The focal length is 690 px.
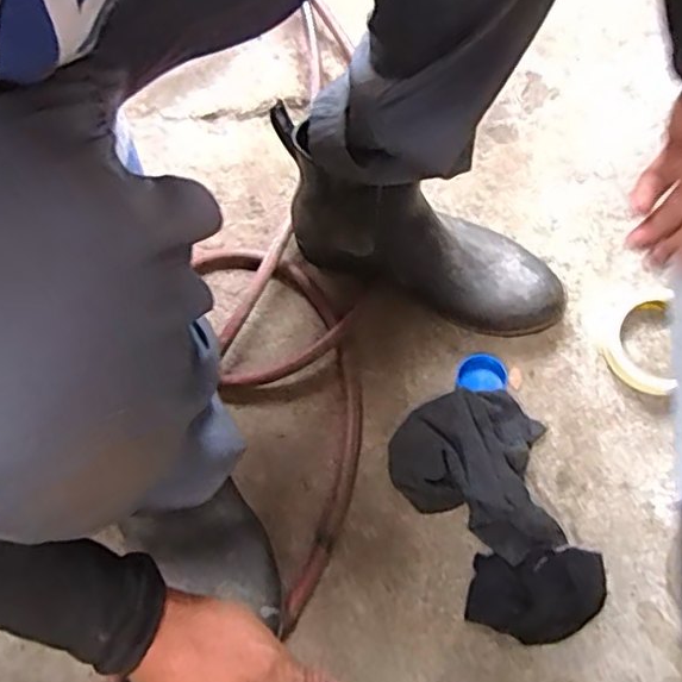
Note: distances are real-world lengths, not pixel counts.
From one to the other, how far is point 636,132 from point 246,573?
0.585 m

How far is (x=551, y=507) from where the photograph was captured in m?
0.571

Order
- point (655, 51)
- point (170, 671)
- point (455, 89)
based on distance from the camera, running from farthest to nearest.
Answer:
point (655, 51)
point (455, 89)
point (170, 671)

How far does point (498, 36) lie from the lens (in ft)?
1.451

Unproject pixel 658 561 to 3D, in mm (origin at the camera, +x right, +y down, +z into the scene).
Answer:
(256, 178, 545)

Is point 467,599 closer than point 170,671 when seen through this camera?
No

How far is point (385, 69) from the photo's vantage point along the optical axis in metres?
0.497

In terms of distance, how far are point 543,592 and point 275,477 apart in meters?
0.238

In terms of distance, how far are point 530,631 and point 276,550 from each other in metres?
0.210

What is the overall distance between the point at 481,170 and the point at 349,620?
1.512 feet

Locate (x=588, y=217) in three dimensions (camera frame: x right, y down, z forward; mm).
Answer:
(249, -124, 693)

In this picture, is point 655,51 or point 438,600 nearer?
point 438,600

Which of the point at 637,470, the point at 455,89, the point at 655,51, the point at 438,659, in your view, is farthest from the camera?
the point at 655,51

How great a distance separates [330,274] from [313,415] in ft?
0.481

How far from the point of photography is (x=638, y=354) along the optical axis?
24.58 inches

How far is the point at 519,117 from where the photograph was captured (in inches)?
29.95

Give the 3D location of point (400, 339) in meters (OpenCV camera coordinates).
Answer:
(0.056, -0.001, 0.648)

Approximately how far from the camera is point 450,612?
0.542 meters

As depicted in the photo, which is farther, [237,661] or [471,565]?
[471,565]

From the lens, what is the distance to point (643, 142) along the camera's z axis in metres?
0.719

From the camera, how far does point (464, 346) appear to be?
639 millimetres

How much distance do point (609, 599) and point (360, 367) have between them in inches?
11.18

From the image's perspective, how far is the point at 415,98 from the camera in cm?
47.2
